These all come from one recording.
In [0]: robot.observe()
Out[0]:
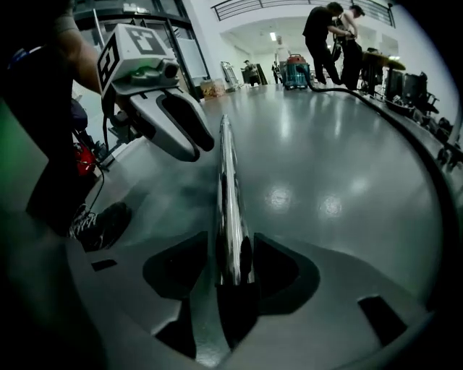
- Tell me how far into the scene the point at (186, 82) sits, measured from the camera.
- Roughly 2.03 m from the viewpoint.
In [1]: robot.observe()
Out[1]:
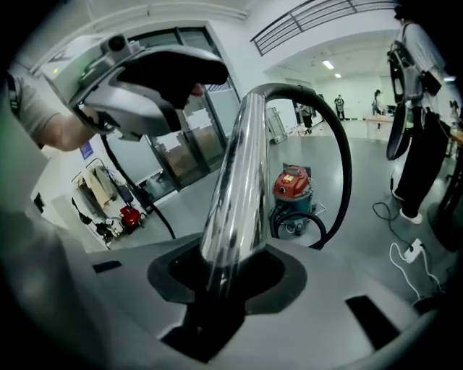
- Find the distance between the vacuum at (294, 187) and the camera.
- 0.69 m.
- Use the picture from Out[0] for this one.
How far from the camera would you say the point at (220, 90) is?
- Roughly 2.49 m.
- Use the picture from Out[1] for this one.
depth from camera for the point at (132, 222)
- Somewhere near 1.56 m.
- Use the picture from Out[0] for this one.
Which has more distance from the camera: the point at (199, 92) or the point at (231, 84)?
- The point at (231, 84) is the farther one.
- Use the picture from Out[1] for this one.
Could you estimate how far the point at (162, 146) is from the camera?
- It's roughly 2.17 m from the lens.
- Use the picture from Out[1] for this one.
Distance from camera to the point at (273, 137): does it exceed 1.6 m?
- Yes.
